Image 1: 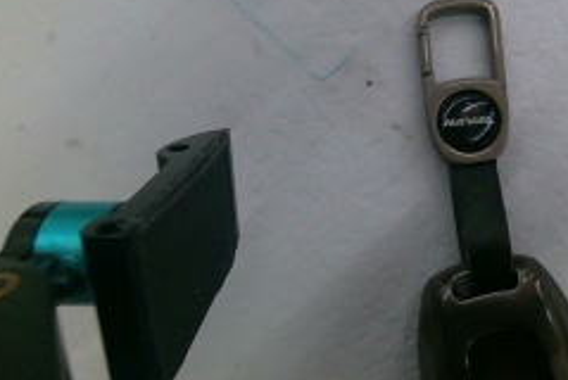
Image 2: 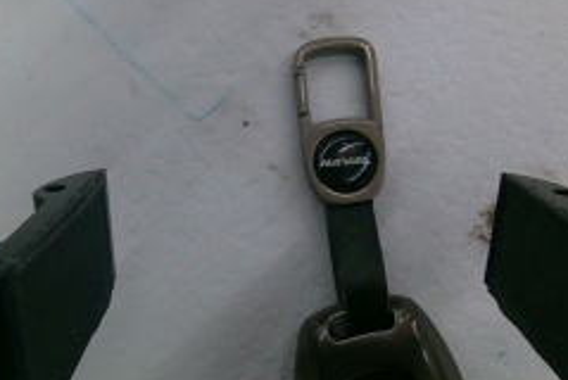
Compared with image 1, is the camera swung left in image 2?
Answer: no
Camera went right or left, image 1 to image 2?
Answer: right
